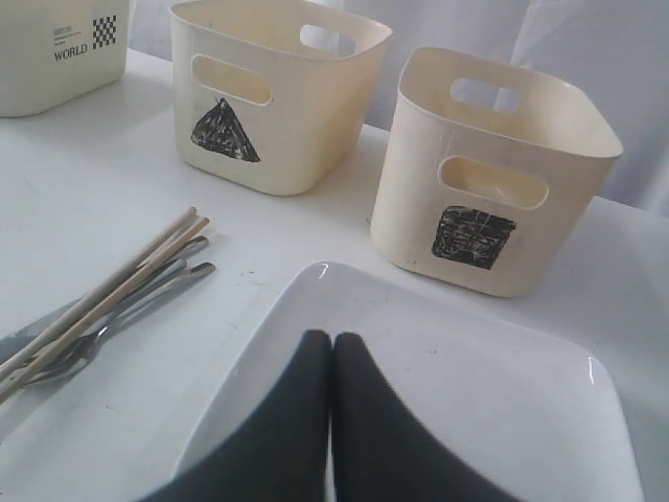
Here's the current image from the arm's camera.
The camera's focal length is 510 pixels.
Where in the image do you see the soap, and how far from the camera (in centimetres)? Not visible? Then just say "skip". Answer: skip
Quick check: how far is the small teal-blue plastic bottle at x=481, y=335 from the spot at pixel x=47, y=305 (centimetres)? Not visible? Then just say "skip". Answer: skip
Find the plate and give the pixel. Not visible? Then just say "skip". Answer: x=502, y=397
